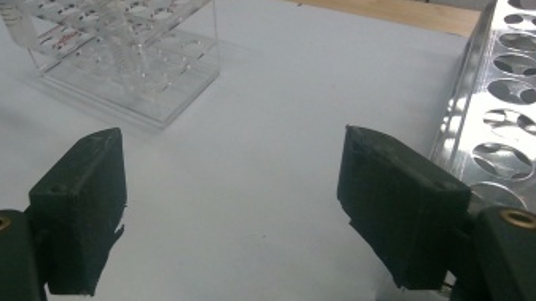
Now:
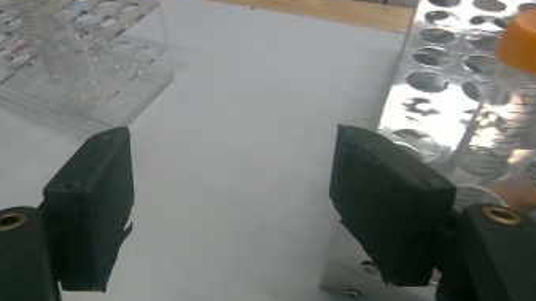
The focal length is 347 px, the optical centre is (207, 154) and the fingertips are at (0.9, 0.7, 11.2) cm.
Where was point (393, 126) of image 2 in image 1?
[475, 139]
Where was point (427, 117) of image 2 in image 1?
[514, 130]
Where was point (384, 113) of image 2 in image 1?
[464, 124]
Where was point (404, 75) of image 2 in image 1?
[486, 83]
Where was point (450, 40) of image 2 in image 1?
out of view
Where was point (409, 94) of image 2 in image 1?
[493, 105]
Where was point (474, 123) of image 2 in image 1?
out of view
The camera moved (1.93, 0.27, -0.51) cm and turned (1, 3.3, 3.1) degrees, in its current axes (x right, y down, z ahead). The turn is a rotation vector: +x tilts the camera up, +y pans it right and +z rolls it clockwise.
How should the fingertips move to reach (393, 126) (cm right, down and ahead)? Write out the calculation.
Same point in image 1: (475, 139)
Lens distortion: small
Without the rotation = (475, 139) rotated by (-1, -3.3, -3.1) degrees = (443, 132)
Parallax in x = 443 - 393 = 50 px
Pixels from centre = 443 - 207 = 236 px
Depth = (focal length * move right - pixels from centre * move ahead) / parallax = (347 * 1.93 - 236 * (-0.51)) / 50 = (669.71 - (-120.36)) / 50 = 790.07 / 50 = 15.8 cm
Right of the camera = (x - centre x) * depth / focal length = (393 - 207) * 15.8 / 347 = 8.5 cm
Down from the camera = (y - centre y) * depth / focal length = (126 - 154) * 15.8 / 347 = -1.3 cm
From the fingertips = (right, down, depth) - fingertips = (8.5, -1.3, 15.8) - (0.9, 0.7, 11.2) = (7.6, -2.0, 4.6) cm
Would the fingertips close on that exact spot? no
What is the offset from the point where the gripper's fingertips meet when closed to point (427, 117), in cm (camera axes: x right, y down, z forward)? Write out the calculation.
Same point in image 1: (514, 130)
Lens distortion: small
Without the rotation = (514, 130) rotated by (-1, -3.3, -3.1) degrees = (478, 122)
Parallax in x = 478 - 427 = 51 px
Pixels from centre = 478 - 207 = 271 px
Depth = (focal length * move right - pixels from centre * move ahead) / parallax = (347 * 1.93 - 271 * (-0.51)) / 51 = (669.71 - (-138.21)) / 51 = 807.92 / 51 = 15.8 cm
Right of the camera = (x - centre x) * depth / focal length = (427 - 207) * 15.8 / 347 = 10.0 cm
Down from the camera = (y - centre y) * depth / focal length = (117 - 154) * 15.8 / 347 = -1.7 cm
From the fingertips = (right, down, depth) - fingertips = (10.0, -1.7, 15.8) - (0.9, 0.7, 11.2) = (9.1, -2.4, 4.6) cm
Would the fingertips close on that exact spot? no
